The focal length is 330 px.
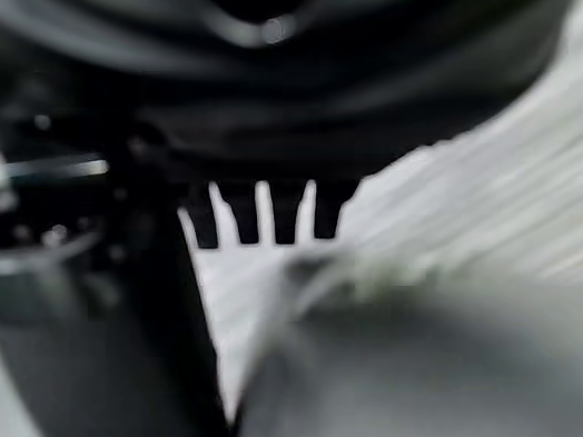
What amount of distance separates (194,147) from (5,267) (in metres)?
0.034

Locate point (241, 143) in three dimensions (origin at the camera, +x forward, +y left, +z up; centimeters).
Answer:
(6.2, 0.9, 1.3)

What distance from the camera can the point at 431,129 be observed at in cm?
6.6

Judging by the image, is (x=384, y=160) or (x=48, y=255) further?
(x=384, y=160)

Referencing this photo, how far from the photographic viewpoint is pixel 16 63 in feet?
0.153

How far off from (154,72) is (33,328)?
0.043 meters

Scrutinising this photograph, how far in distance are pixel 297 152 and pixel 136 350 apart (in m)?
0.048

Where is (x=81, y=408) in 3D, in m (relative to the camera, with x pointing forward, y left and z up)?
(0.057, 0.038, -0.034)

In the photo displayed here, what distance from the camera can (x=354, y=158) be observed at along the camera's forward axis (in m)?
0.071

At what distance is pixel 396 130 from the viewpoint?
6.4 cm

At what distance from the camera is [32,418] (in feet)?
0.190

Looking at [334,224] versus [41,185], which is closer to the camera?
[41,185]

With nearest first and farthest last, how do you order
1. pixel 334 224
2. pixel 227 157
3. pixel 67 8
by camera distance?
1. pixel 67 8
2. pixel 227 157
3. pixel 334 224

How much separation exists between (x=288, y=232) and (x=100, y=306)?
94 millimetres

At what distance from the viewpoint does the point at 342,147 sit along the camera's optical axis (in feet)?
0.219

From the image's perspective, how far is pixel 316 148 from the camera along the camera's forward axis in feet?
0.218

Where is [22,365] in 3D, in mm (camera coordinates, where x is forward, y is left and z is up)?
(52, 44, -24)

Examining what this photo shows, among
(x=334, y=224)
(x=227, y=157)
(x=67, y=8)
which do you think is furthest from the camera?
(x=334, y=224)

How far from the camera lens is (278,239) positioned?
0.476ft

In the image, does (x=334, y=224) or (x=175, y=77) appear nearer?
(x=175, y=77)

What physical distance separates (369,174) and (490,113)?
0.025 m

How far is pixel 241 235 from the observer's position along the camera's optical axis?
0.455ft

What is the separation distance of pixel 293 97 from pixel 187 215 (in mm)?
66
